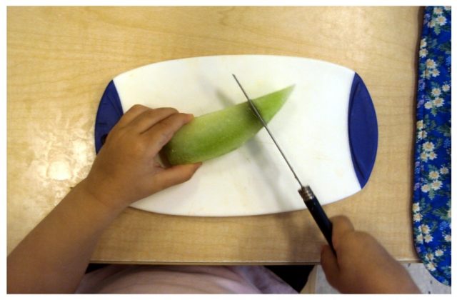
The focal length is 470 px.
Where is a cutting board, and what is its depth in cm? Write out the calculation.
Pixel: (258, 164)
Edges: (97, 113), (375, 145)
Apparent span = sqrt((375 - 97)**2 + (145 - 113)**2) = 280 px
True span ~ 27.7 cm
Distance from the camera = focal length * true span / apparent span = 470 * 27.7 / 280 = 46.5 cm
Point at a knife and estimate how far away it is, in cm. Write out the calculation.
Pixel: (303, 188)
Edges: (233, 74), (335, 254)
Apparent span = sqrt((335 - 233)**2 + (254 - 74)**2) = 207 px
True span ~ 18.5 cm
Distance from the camera = focal length * true span / apparent span = 470 * 18.5 / 207 = 42.0 cm
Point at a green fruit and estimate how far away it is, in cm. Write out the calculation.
Pixel: (221, 130)
Edges: (167, 157), (293, 88)
Apparent span = sqrt((293 - 167)**2 + (157 - 88)**2) = 144 px
True span ~ 13.4 cm
Distance from the camera = focal length * true span / apparent span = 470 * 13.4 / 144 = 43.7 cm
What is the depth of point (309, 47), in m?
0.481
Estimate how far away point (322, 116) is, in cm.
46.9
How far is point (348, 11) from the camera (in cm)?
48.2
